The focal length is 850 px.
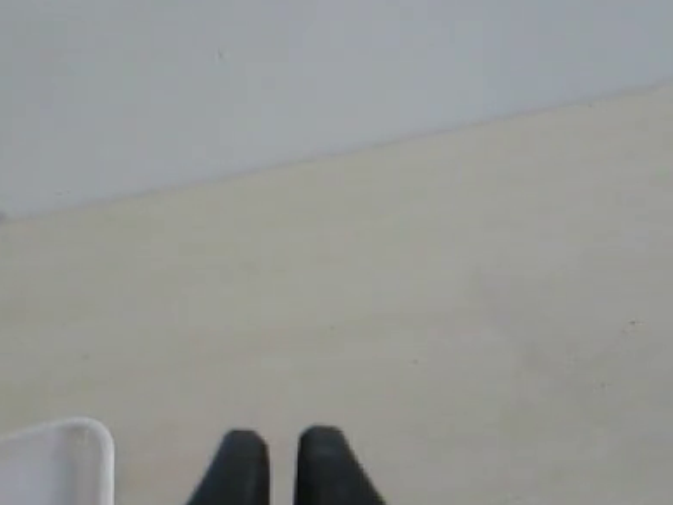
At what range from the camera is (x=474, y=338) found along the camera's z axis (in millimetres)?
469

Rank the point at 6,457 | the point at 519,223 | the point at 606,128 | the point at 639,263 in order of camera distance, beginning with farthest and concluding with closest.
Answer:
the point at 606,128
the point at 519,223
the point at 639,263
the point at 6,457

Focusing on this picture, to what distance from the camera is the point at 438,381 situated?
0.442 meters

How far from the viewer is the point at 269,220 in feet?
2.070

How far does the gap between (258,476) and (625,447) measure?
0.322 m

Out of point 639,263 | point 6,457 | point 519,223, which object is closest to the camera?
point 6,457

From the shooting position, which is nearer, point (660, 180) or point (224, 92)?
point (660, 180)

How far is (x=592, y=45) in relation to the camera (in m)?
0.696

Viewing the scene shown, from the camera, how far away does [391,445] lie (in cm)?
40.7

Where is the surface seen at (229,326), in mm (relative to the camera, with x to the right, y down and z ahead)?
(-66, 45, 516)

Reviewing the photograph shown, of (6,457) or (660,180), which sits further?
(660,180)

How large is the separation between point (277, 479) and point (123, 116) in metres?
0.607

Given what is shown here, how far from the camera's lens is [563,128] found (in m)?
0.685

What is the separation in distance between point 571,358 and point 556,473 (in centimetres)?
8.0

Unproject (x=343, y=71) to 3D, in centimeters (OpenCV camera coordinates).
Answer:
(0.5, -14.3, 67.8)

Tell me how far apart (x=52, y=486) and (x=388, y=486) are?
0.166 meters

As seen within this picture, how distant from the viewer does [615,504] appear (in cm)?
35.9

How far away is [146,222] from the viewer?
2.172 ft

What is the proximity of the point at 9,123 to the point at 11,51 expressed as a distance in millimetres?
59

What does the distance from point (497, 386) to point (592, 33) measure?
37.3 cm

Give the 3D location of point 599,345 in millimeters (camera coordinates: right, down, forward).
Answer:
(135, 48, 448)

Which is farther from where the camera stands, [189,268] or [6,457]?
[189,268]

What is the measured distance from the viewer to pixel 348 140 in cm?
71.0
